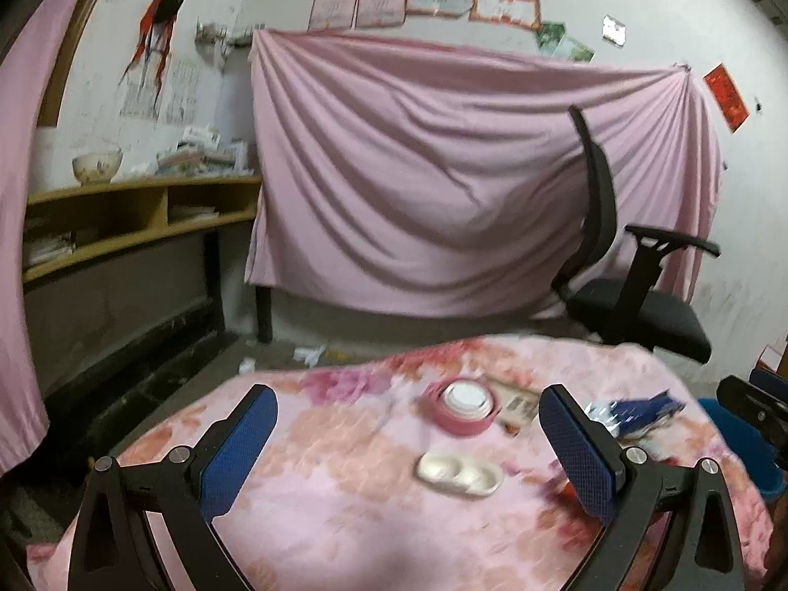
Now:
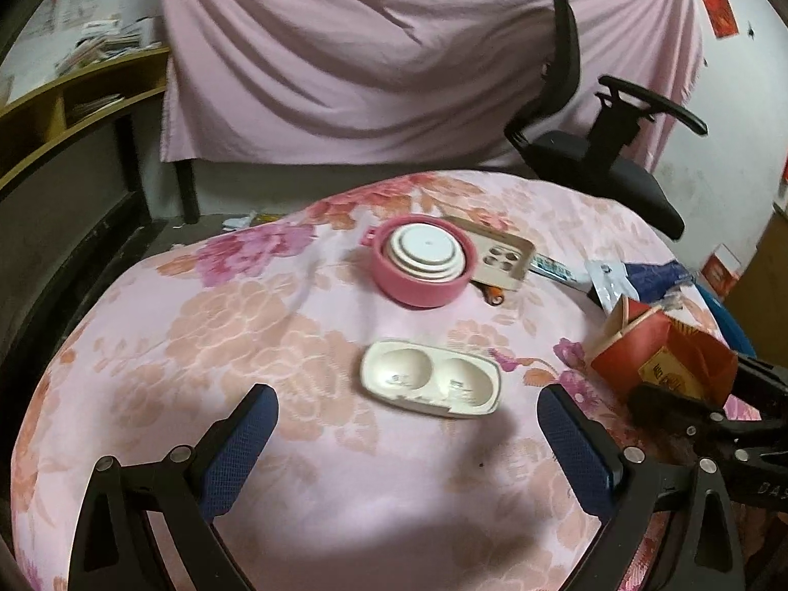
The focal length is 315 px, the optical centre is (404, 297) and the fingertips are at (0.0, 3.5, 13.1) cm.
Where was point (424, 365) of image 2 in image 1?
[456, 466]
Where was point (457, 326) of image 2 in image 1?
[482, 447]
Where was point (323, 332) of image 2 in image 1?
[396, 444]
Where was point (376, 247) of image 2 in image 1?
[434, 396]
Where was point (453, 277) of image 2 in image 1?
[482, 417]
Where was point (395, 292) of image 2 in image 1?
[444, 424]
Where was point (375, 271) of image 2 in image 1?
[432, 411]
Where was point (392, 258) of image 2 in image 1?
[445, 403]
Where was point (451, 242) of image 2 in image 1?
[484, 395]
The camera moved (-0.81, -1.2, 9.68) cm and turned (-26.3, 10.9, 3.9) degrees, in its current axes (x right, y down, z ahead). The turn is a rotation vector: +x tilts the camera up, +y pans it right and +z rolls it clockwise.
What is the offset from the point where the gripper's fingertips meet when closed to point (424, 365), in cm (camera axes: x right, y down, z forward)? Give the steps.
Match in image 1: (456, 466)
Lens distortion: too large to triangulate
Depth ≈ 13.2 cm
Right of the camera = (x − centre x) × depth / focal length = (424 − 404) × 13.2 / 315 = 0.8 cm
Down from the camera = (y − centre y) × depth / focal length = (365 − 297) × 13.2 / 315 = 2.8 cm
From the fingertips = (right, down, depth) − fingertips = (0.8, 2.8, 13.2) − (0.0, 3.5, 13.1) = (0.8, -0.7, 0.1) cm
Between the fingers? yes
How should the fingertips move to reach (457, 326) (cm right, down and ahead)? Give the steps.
Match in image 1: (482, 447)
Lens distortion: too large to triangulate
Depth ≈ 16.1 cm
Right of the camera = (x − centre x) × depth / focal length = (457 − 404) × 16.1 / 315 = 2.7 cm
Down from the camera = (y − centre y) × depth / focal length = (326 − 297) × 16.1 / 315 = 1.5 cm
From the fingertips = (right, down, depth) − fingertips = (2.7, 1.5, 16.1) − (0.0, 3.5, 13.1) = (2.7, -2.0, 3.0) cm
Between the fingers? no
